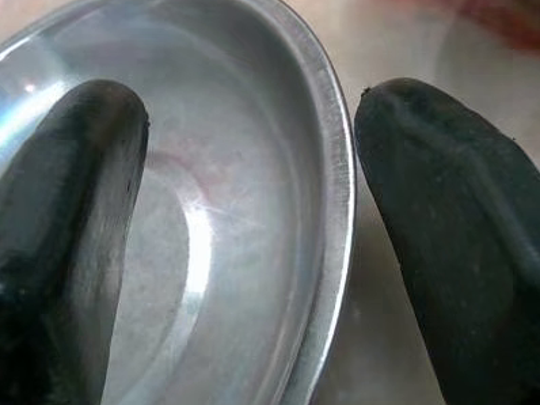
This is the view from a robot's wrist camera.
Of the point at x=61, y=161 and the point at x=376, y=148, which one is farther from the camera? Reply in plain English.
The point at x=376, y=148 is more distant.
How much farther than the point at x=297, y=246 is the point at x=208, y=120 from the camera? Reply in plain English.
My estimate is 1.4 inches.
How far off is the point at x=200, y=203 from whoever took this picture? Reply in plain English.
5.7 inches from the camera.
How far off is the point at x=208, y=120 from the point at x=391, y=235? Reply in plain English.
My estimate is 3.0 inches.
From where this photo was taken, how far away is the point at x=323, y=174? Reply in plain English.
It's roughly 3.7 inches from the lens.
